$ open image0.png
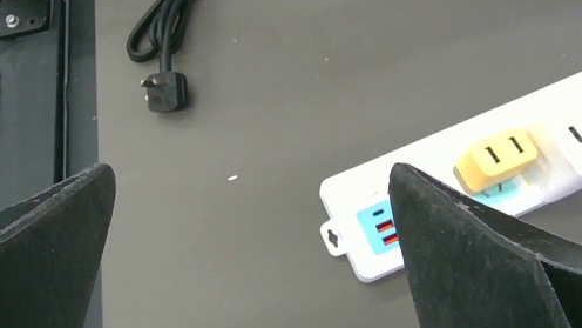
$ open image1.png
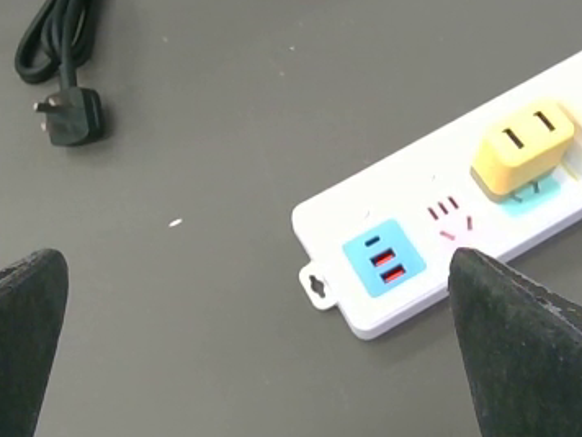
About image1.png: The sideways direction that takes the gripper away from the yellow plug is left.
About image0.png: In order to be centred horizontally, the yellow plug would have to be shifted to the left.
